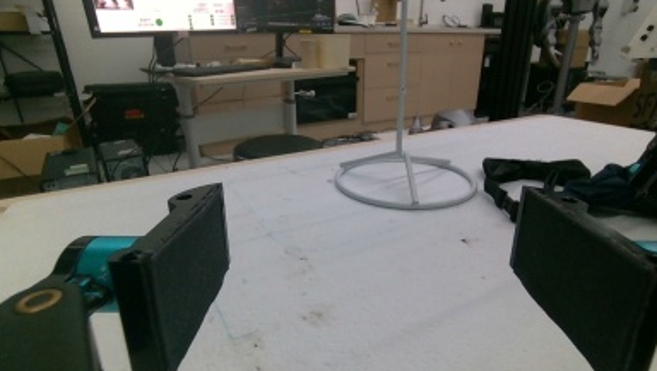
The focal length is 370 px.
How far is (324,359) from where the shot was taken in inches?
6.62

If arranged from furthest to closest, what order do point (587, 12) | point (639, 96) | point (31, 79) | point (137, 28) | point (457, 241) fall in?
point (587, 12) > point (31, 79) > point (639, 96) > point (137, 28) > point (457, 241)

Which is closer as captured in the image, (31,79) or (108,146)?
(108,146)

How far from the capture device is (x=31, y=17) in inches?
87.98

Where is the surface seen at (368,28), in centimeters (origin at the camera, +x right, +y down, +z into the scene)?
(30.2, -118.1, 278.4)

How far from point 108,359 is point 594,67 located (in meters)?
4.402

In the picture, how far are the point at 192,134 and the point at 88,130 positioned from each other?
1.080 metres

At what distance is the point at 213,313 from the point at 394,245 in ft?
0.417

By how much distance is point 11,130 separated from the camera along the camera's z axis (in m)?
2.129

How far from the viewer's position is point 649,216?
0.957 ft

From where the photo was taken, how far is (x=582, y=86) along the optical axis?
204.8 centimetres

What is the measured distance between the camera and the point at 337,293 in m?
0.212

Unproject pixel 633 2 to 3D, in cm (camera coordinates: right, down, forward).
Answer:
(326.4, -195.7, 390.9)

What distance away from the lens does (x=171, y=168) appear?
235.8 cm

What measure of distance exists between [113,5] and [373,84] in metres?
1.976

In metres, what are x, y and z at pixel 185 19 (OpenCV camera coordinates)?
(-0.596, -0.693, 1.556)

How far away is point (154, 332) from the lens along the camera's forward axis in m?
0.066

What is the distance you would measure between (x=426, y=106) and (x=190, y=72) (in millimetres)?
2349

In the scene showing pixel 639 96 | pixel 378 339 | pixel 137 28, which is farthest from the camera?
pixel 639 96

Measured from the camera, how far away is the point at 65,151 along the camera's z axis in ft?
4.967

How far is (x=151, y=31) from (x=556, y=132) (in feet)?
4.910

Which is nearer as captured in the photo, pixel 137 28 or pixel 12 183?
pixel 137 28

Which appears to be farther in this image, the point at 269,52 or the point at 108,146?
the point at 269,52
